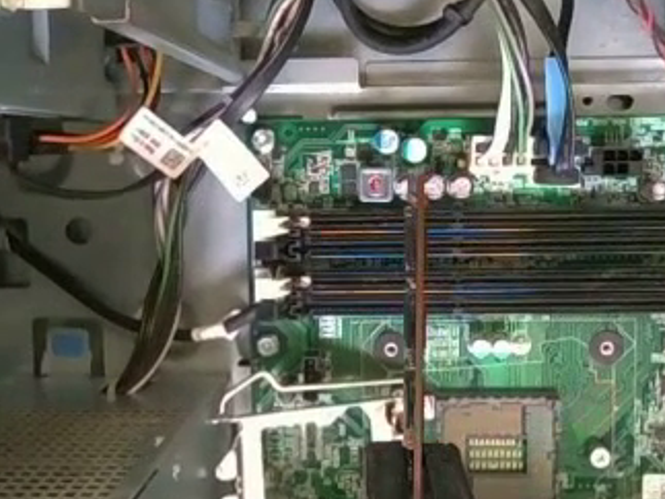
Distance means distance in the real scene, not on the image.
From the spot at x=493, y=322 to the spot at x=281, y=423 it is 8.0 cm.
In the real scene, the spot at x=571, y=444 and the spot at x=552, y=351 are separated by 3.4 cm, point to point.
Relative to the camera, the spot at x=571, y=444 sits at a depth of 28.4 cm.
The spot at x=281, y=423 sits 26.8 cm from the camera.
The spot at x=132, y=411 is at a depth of 26.2 cm.
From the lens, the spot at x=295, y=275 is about 27.4 cm away.
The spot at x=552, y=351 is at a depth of 28.1 cm.
